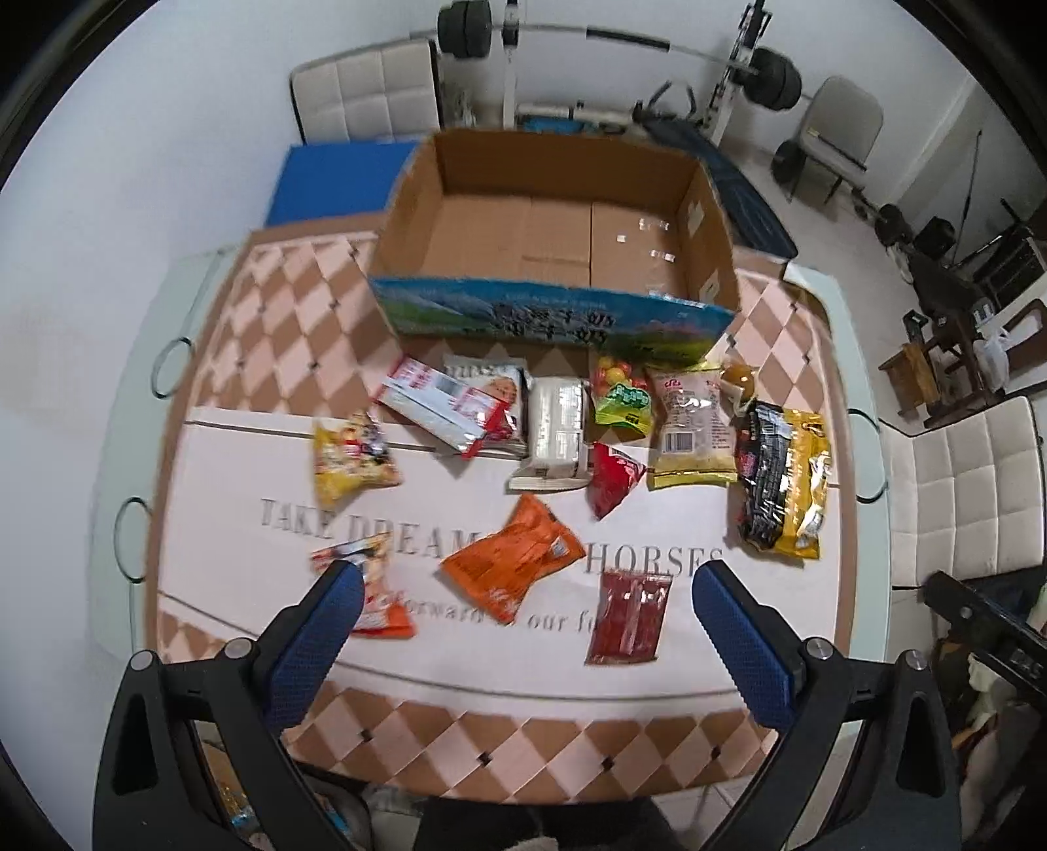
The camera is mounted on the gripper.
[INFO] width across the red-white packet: 6 cm
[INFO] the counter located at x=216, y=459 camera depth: 38 cm
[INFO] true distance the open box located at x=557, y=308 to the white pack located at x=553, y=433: 12 cm
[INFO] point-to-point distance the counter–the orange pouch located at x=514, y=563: 38 cm
